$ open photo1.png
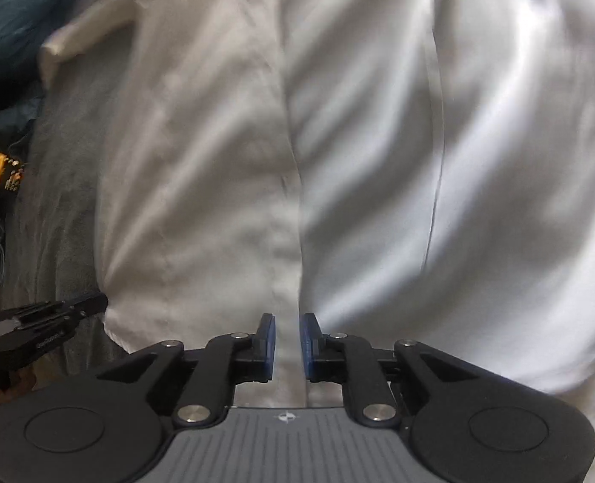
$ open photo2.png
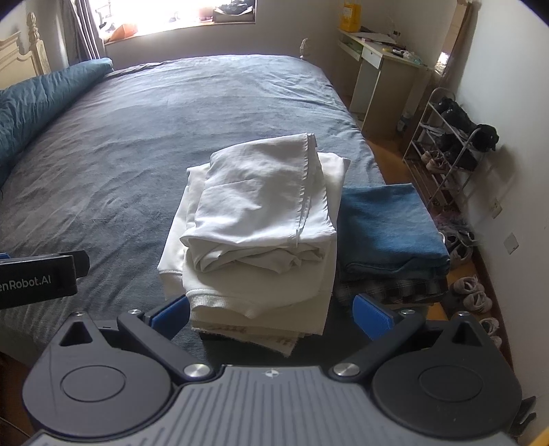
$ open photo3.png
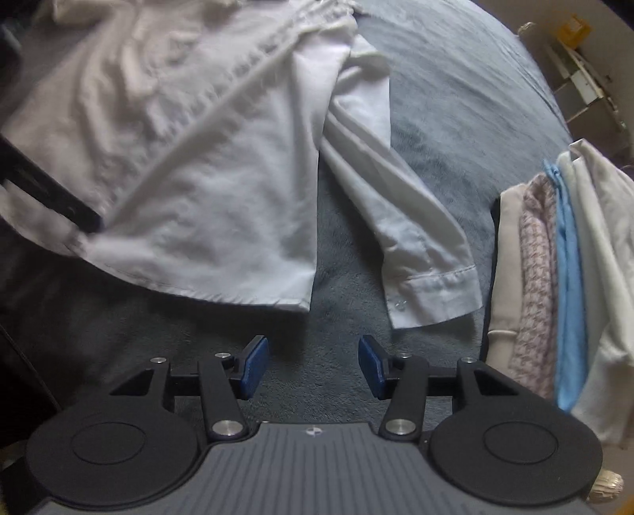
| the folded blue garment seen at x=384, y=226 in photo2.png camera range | 47 cm |
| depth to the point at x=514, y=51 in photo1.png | 12 cm |
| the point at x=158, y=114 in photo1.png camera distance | 22 cm |
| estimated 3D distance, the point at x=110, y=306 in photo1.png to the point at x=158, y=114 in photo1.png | 18 cm |
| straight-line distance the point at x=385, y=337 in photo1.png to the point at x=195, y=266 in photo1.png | 13 cm |
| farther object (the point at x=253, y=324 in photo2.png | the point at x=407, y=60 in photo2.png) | The point at x=407, y=60 in photo2.png |
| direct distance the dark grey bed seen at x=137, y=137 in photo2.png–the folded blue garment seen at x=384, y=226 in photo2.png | 81 cm |
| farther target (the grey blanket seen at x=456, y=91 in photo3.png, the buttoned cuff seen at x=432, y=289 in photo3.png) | The grey blanket |
